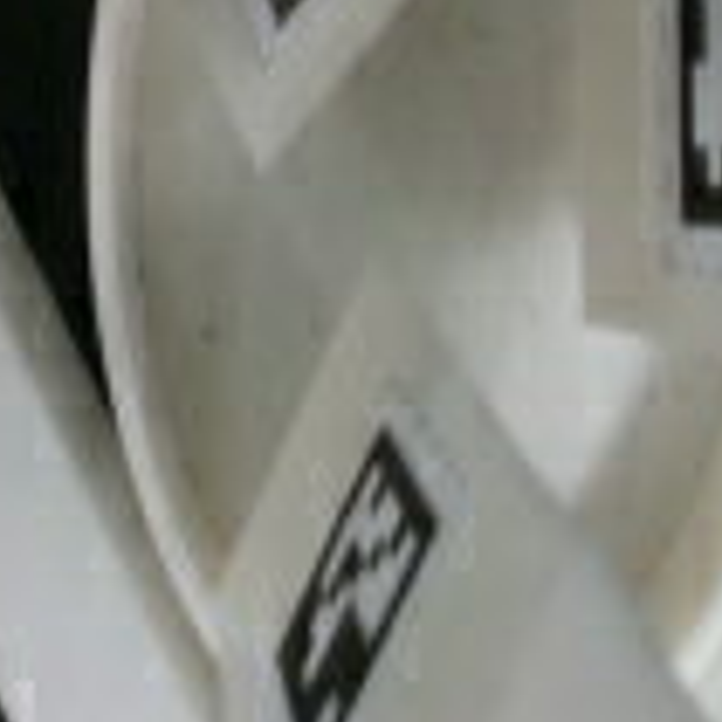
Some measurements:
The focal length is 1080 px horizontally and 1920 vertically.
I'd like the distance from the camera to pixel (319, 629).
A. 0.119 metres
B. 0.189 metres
A

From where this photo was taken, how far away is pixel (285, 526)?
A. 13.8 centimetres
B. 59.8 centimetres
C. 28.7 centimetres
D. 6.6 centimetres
A

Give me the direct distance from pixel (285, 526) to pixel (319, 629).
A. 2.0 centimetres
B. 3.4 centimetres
A

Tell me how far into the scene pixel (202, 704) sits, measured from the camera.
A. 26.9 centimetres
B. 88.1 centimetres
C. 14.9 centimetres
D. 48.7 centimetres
C

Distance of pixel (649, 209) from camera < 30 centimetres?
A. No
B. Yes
B

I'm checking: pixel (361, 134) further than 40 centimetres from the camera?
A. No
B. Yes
A

